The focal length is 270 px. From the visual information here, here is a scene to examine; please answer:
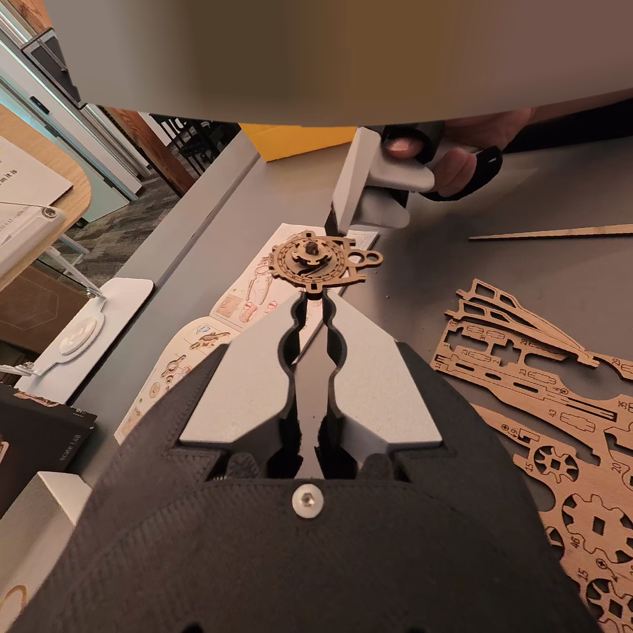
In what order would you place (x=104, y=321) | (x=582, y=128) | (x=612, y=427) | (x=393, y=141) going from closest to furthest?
(x=612, y=427) < (x=393, y=141) < (x=582, y=128) < (x=104, y=321)

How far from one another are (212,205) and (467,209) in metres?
0.424

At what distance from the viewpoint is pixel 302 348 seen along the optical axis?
8.85 inches

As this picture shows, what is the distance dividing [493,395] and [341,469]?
102 millimetres

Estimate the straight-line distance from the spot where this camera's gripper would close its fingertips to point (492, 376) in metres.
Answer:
0.118

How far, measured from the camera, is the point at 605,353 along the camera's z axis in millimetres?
146

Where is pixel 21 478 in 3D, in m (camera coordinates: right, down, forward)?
(-0.251, 0.138, 0.226)

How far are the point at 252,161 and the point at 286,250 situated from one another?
0.468 m

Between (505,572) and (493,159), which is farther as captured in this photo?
(493,159)

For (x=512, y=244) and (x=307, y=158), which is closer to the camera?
(x=512, y=244)

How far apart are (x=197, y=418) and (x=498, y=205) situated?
27.6cm

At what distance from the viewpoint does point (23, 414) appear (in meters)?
0.230

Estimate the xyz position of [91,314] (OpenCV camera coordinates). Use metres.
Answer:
(-0.355, -0.003, 0.420)

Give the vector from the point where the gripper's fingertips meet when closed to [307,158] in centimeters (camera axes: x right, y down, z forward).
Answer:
(-1.5, -24.4, 28.2)

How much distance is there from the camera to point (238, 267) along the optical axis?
0.338m

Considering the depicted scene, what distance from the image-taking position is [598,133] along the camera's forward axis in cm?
22.2

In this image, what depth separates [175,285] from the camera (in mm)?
379

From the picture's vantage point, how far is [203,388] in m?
0.079

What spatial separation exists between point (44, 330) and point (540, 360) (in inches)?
114.69

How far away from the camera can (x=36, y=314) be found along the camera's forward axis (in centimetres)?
198.3

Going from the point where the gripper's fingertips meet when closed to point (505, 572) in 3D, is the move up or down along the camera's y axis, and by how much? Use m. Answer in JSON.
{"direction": "down", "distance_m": 0.055}

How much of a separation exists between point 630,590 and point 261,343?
16.9 centimetres

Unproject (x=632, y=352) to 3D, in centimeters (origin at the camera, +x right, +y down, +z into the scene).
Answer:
(16.8, 1.9, 14.1)

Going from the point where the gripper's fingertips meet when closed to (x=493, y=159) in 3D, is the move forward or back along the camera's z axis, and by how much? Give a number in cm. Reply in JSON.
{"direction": "forward", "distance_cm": 5.3}

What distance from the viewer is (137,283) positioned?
1.396 feet

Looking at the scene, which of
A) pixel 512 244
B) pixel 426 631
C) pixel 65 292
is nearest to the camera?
pixel 426 631

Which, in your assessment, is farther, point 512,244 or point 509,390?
point 512,244
